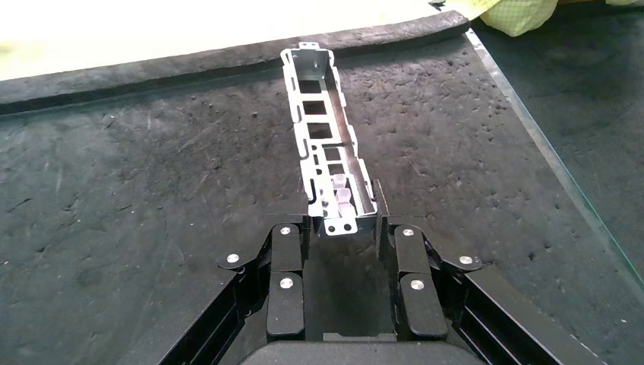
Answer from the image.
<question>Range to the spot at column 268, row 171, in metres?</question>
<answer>0.195</answer>
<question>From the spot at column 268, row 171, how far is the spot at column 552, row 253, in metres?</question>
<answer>0.164</answer>
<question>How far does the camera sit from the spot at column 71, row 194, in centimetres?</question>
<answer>18.3</answer>
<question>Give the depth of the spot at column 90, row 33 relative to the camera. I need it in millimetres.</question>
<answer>245</answer>
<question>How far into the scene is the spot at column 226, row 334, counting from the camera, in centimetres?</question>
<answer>9.3</answer>
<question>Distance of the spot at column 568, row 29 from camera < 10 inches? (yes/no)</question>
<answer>No</answer>
